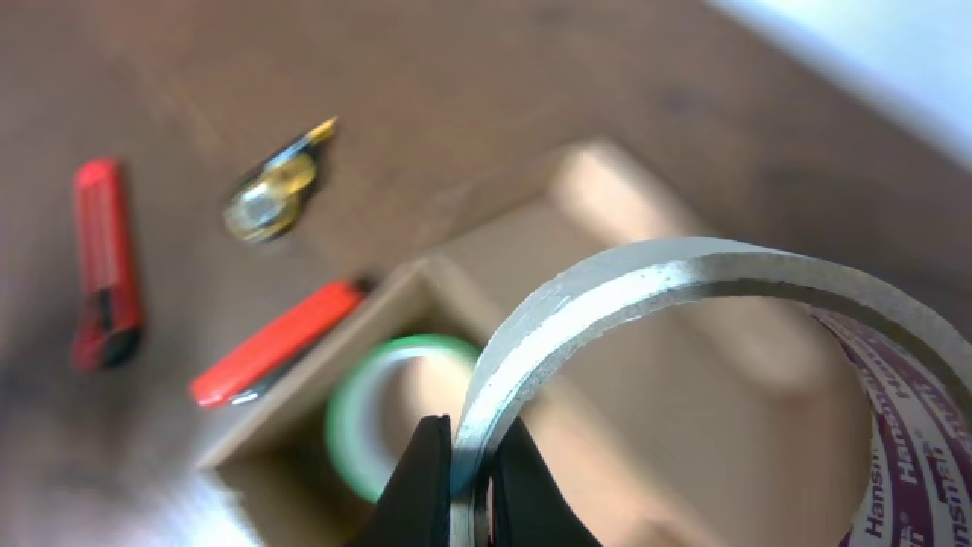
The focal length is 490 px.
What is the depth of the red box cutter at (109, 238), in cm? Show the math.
Physical span ≈ 14.5 cm
Edge pixels: (108, 365), (110, 160)
Span in the image = √((110 - 108)² + (365 - 160)²) = 205 px
Distance = focal length · physical span / span in the image = 490 · 14.5 / 205 = 34.7 cm
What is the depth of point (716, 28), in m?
0.360
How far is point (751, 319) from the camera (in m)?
0.287
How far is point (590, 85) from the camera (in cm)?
35.4
